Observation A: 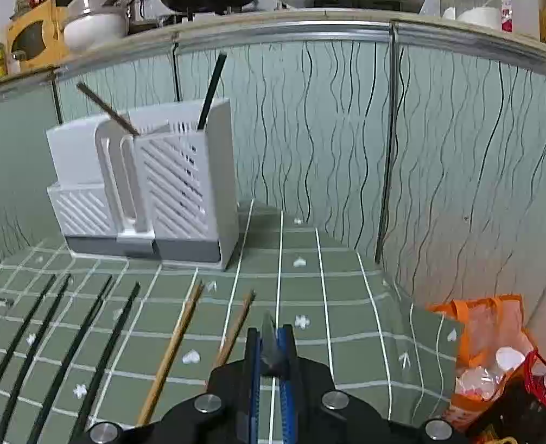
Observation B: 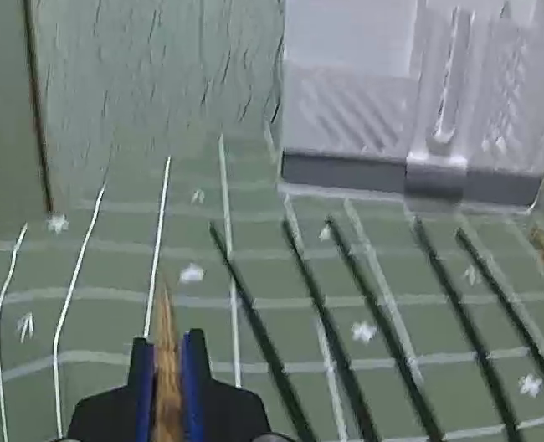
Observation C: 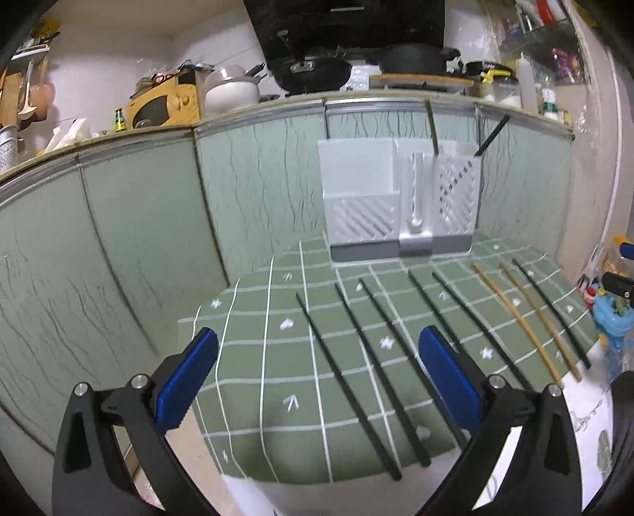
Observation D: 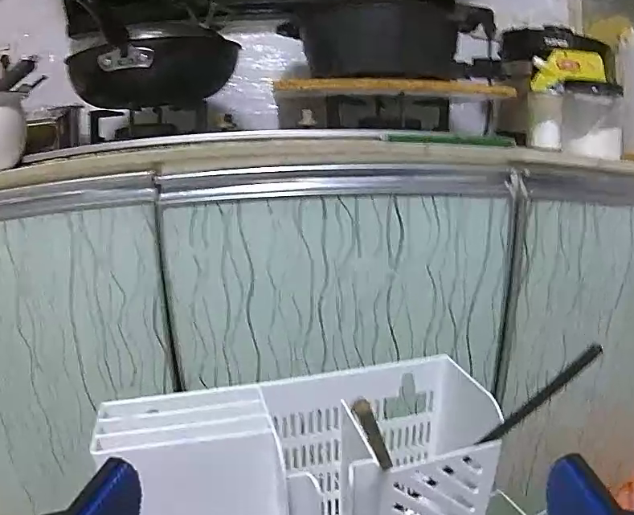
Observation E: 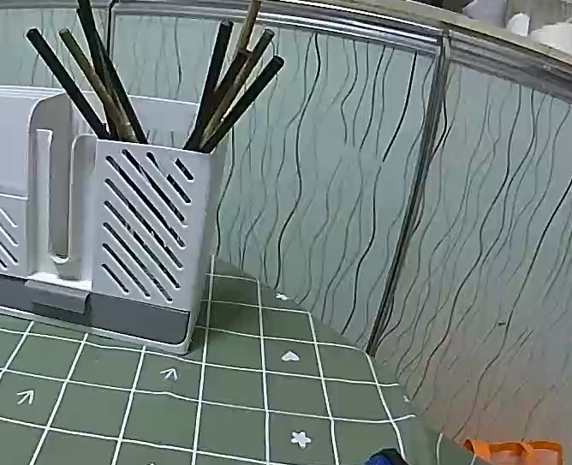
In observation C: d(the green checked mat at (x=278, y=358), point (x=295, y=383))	3.6 cm
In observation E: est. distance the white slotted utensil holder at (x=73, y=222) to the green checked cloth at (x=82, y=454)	17.0 cm
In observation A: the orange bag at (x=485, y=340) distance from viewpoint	52.9 cm
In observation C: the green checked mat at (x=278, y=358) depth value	22.4 cm
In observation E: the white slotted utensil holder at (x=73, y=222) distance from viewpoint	36.5 cm
